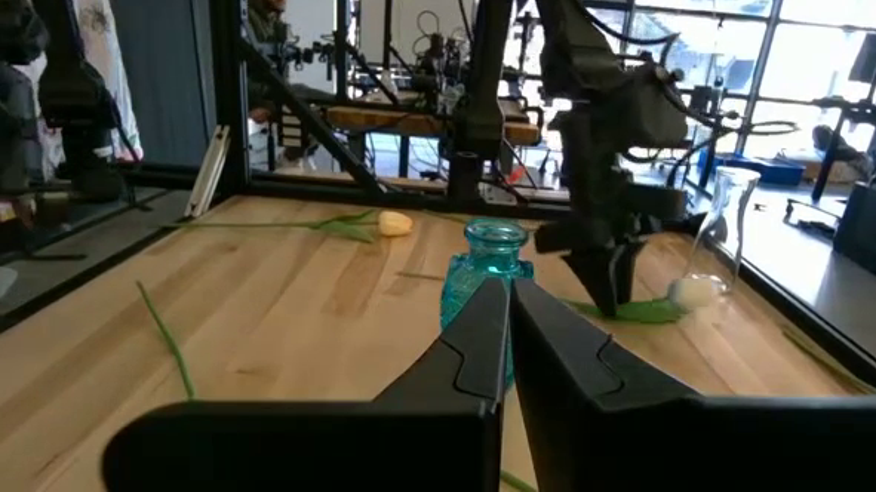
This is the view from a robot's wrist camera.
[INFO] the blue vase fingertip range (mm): 227
